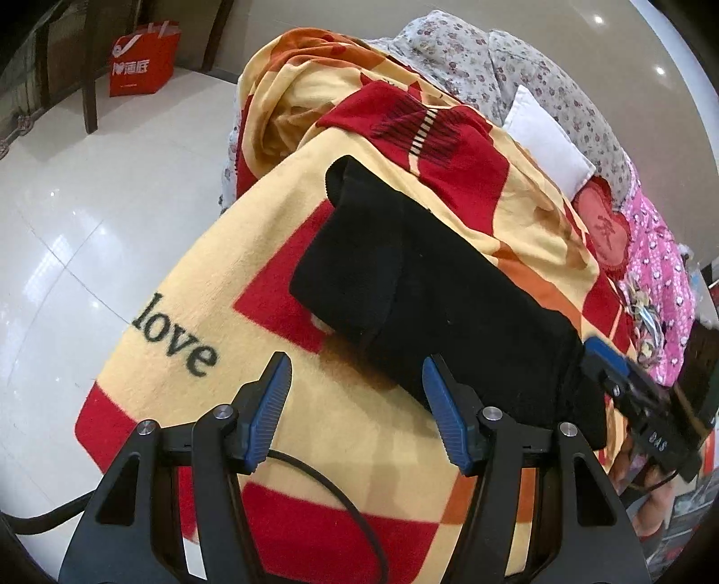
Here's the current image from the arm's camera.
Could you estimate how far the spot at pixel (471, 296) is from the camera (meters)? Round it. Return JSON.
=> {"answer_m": 0.19}
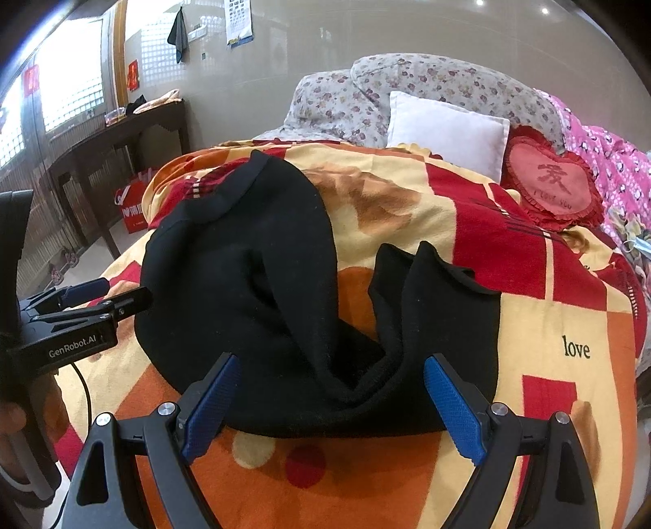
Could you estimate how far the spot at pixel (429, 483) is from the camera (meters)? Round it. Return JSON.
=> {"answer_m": 0.13}
